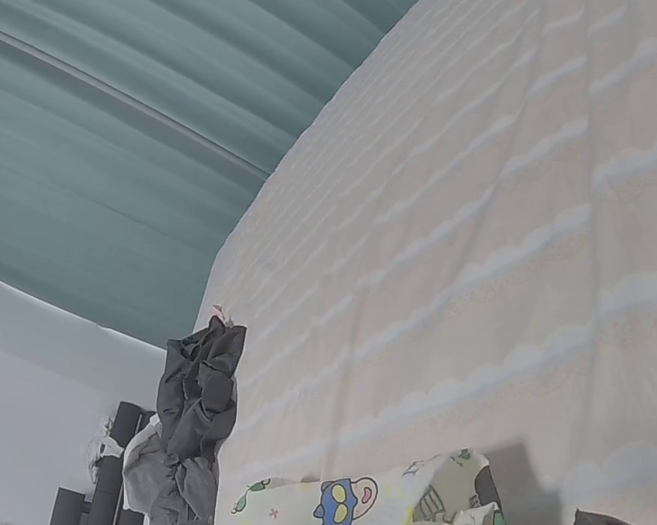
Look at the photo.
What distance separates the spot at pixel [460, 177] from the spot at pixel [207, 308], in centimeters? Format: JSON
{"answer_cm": 114.8}

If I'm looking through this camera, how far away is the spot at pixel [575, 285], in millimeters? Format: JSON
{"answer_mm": 192}

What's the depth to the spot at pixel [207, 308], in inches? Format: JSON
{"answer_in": 52.5}

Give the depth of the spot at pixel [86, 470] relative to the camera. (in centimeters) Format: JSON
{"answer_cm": 201.6}

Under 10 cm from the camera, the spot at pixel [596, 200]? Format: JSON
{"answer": false}

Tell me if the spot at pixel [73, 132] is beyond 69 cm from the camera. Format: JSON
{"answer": true}

